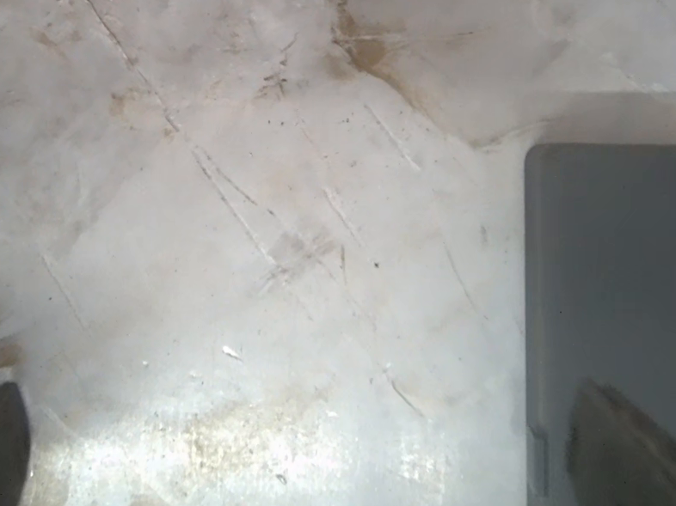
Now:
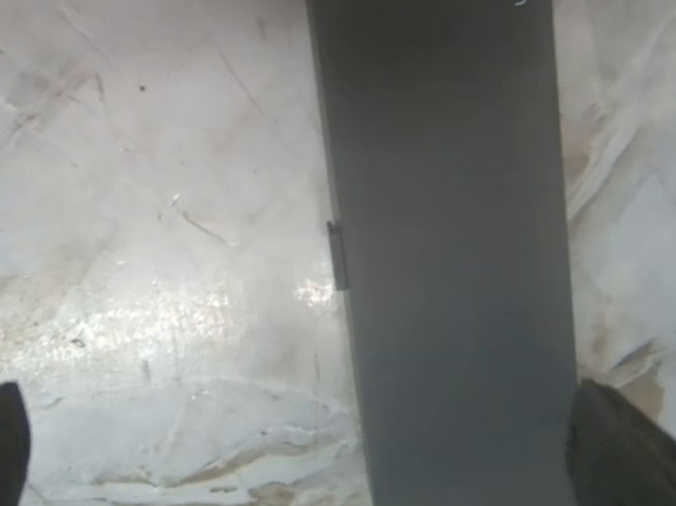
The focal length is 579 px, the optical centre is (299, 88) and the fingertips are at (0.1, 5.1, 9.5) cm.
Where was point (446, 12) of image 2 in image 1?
[664, 260]
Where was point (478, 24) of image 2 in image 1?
out of view
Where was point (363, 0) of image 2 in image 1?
[588, 236]
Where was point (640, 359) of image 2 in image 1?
out of view
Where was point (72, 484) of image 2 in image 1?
out of view
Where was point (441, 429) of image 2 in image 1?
out of view
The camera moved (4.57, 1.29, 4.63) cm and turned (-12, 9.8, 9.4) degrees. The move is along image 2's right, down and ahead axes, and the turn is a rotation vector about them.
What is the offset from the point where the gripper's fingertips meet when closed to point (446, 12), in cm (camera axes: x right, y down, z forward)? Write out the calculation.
In image 1: (664, 260)
Lens distortion: small
With the camera's turn undone = (664, 260) rotated by (12, -9.8, -9.4) degrees = (541, 79)
Shift in x = 541 − 446 = 95 px
Pixels from centre = 541 − 299 = 242 px
Depth = (focal length × move right − pixels from centre × move ahead) / shift = (579 × 4.57 − 242 × 4.63) / 95 = (2646.03 − 1120.46) / 95 = 1525.57 / 95 = 16.1 cm
Right of the camera = (x − centre x) × depth / focal length = (446 − 299) × 16.1 / 579 = 4.1 cm
Down from the camera = (y − centre y) × depth / focal length = (12 − 88) × 16.1 / 579 = -2.1 cm
From the fingertips = (right, down, depth) − fingertips = (4.1, -2.1, 16.1) − (0.1, 5.1, 9.5) = (4.0, -7.2, 6.6) cm
Between the fingers? no
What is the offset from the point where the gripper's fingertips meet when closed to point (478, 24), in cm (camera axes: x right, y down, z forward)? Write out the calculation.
In image 1: out of view, so can't triangulate
Estimated depth ≈ 16.3 cm
Right of the camera = (x − centre x) × depth / focal length = (478 − 299) × 16.3 / 579 = 5.0 cm
Down from the camera = (y − centre y) × depth / focal length = (24 − 88) × 16.3 / 579 = -1.8 cm
From the fingertips = (right, down, depth) − fingertips = (5.0, -1.8, 16.3) − (0.1, 5.1, 9.5) = (4.9, -6.9, 6.8) cm
Between the fingers? no
